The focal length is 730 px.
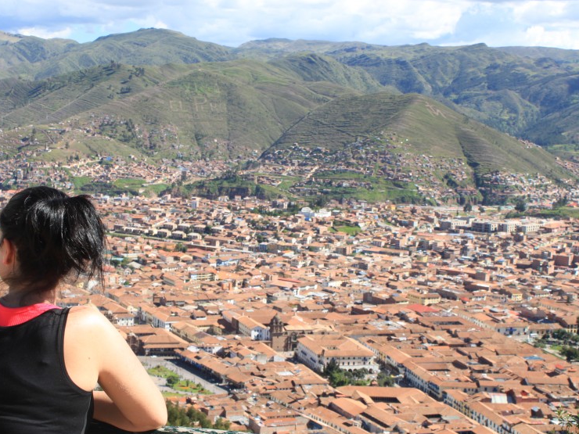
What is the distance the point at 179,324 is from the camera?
20.6 meters

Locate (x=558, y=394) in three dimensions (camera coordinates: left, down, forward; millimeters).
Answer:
(-5780, 3826, 15970)

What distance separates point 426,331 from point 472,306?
431cm

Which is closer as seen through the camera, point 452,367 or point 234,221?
point 452,367

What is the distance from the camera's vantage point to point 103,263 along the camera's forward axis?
131 cm

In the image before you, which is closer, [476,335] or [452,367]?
[452,367]

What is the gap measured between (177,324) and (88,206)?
1979cm

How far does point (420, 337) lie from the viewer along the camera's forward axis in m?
20.6

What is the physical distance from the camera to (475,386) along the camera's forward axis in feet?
54.5

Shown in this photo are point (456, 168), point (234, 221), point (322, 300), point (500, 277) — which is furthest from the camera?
point (456, 168)

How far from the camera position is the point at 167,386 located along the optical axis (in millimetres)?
15127

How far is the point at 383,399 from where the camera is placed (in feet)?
50.0

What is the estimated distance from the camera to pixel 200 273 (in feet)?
93.3

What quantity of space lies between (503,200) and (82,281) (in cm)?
5508

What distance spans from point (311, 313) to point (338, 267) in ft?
28.0

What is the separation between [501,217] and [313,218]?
12.9 m

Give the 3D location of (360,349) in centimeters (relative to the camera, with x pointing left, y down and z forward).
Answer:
(-178, 335, 1843)

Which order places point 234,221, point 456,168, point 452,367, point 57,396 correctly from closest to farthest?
1. point 57,396
2. point 452,367
3. point 234,221
4. point 456,168

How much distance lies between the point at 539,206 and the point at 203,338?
3795cm

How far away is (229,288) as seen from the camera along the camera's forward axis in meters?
26.4

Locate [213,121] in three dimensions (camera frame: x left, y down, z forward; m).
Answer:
(8.00, -10.00, 75.87)

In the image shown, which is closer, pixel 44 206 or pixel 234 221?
pixel 44 206

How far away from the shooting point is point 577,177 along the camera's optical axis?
65.0 metres
